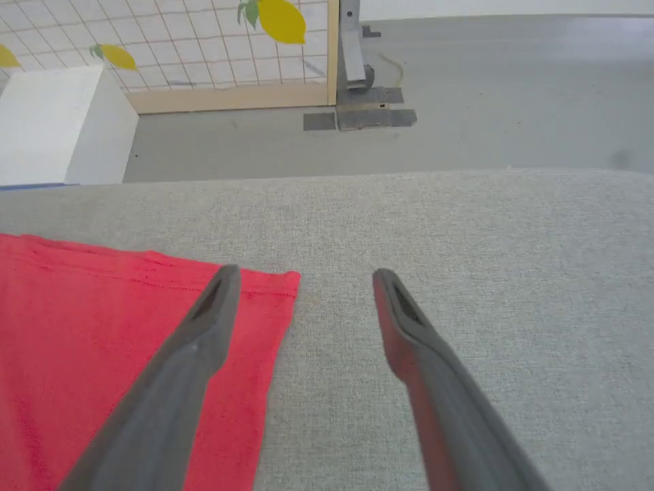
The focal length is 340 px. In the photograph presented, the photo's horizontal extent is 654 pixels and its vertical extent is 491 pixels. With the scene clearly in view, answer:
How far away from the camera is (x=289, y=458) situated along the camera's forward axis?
185 mm

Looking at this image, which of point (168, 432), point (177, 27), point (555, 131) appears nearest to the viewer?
point (168, 432)

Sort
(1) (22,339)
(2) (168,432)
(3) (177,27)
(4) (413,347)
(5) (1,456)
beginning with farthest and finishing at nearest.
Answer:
(3) (177,27) → (1) (22,339) → (5) (1,456) → (4) (413,347) → (2) (168,432)

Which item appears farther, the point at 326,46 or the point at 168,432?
the point at 326,46

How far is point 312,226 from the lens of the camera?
255 millimetres

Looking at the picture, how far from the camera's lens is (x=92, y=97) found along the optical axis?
2.005 feet

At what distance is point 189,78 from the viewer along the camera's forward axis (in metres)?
0.691

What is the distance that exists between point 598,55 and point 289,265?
1.017m

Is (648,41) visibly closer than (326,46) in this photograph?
No

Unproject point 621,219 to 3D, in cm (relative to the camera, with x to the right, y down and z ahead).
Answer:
(22.1, -2.0, 26.8)

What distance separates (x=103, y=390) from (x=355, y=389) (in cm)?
15.6

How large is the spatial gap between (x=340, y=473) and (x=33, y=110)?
828mm

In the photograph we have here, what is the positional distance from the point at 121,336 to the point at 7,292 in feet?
0.338

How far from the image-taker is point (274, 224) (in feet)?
0.836

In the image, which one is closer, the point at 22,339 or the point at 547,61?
the point at 22,339

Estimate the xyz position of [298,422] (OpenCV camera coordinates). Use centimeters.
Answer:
(-1.6, 10.2, 19.3)

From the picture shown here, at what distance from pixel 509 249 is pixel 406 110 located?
0.602 meters

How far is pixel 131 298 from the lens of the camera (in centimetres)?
22.2

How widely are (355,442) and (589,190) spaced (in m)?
0.260

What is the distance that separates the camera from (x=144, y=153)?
73.9cm

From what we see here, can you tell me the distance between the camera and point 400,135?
744mm

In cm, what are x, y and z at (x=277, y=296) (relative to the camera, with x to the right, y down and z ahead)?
(-3.4, 3.4, 22.7)

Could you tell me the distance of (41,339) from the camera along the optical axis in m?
0.207
